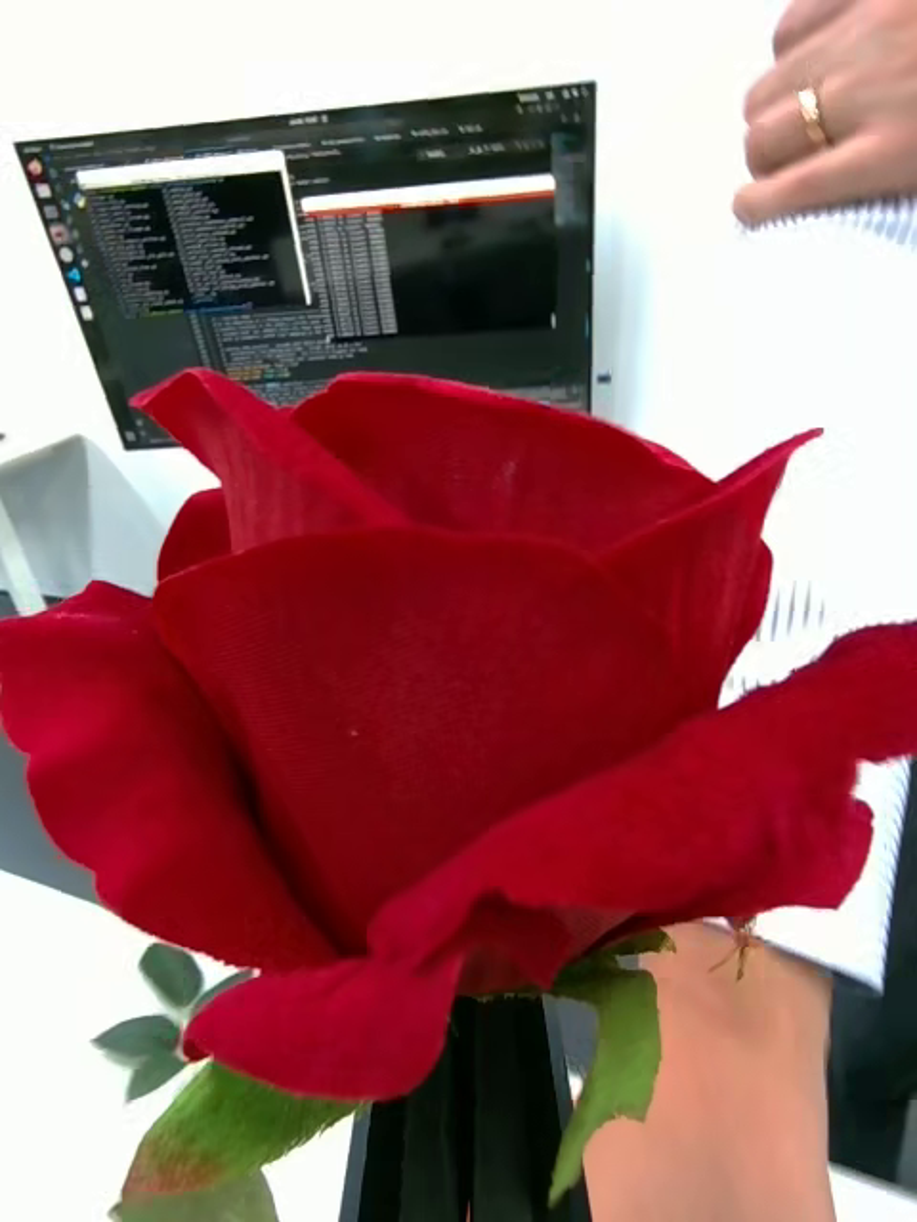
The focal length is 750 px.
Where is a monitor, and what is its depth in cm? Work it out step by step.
Position in the image: (482, 239)
Edge pixels: (71, 299), (590, 245)
Span in pixels = √((590 − 71)² + (299 − 245)²) = 522 px
Physical span ≈ 107.5 cm
Depth = focal length × physical span / span in pixels = 750 × 107.5 / 522 = 154.5 cm
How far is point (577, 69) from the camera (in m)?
1.417
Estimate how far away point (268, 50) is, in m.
1.571
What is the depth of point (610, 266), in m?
1.585
